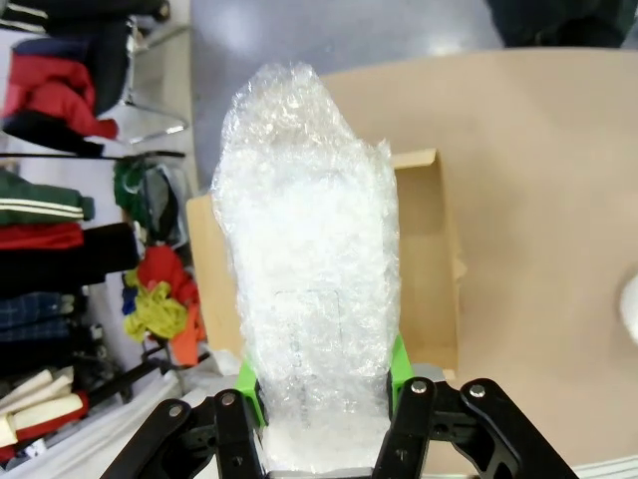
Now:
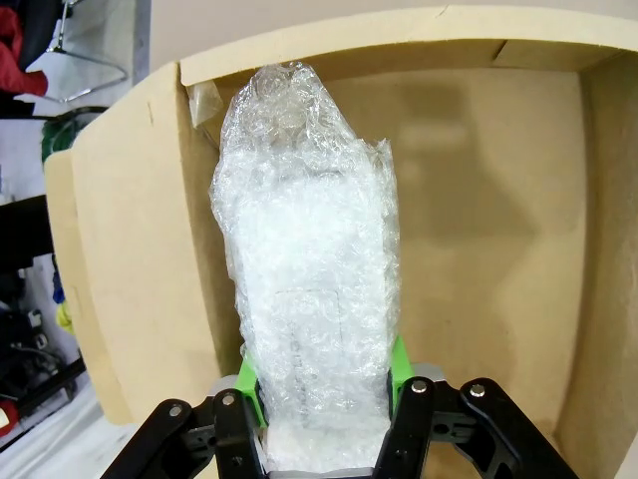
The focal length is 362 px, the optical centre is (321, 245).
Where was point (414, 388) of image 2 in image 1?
on the gripper
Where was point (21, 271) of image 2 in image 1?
[85, 289]
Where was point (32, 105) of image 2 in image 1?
[102, 146]
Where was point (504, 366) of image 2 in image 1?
[414, 299]
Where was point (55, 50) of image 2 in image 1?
[126, 103]
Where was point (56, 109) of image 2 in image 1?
[122, 150]
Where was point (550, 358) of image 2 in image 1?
[438, 296]
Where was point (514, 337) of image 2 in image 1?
[416, 284]
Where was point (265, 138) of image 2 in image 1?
moved
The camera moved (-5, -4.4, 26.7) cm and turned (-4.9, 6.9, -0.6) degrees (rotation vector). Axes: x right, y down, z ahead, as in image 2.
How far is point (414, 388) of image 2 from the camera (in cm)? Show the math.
Match in image 1: it moves with the camera, so can't triangulate
Depth by eye ~ 10.2 cm
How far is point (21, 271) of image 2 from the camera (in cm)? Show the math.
Match in image 1: (85, 289)
Lens distortion: too large to triangulate
Depth by eye ~ 164.3 cm
